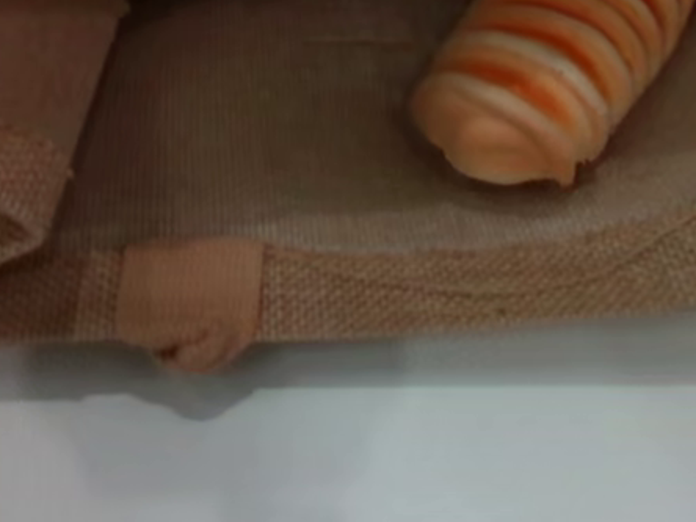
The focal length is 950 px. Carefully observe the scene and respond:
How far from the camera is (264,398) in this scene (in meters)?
0.249

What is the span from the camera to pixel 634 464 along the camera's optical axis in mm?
246

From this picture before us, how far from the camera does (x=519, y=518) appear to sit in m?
0.235

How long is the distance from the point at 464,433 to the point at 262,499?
5.5 centimetres

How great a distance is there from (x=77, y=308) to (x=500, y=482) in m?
0.116

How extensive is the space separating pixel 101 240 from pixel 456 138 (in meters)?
0.103

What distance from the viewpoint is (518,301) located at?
0.255 meters

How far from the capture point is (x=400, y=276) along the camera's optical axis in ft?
0.845

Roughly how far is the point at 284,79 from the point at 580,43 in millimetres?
92

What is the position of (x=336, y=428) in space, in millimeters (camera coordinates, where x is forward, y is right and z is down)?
(245, -3, 43)

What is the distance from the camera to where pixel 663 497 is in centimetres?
24.1

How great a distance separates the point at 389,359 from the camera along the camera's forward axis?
0.260 meters

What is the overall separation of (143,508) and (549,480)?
10.0 centimetres

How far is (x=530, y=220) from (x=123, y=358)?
11.9 cm

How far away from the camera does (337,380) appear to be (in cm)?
25.4

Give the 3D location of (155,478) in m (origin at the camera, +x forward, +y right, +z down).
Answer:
(0.233, -0.047, 0.053)

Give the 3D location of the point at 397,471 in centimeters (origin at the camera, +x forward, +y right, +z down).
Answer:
(24.0, 1.2, 5.3)

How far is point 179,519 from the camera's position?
0.227 m
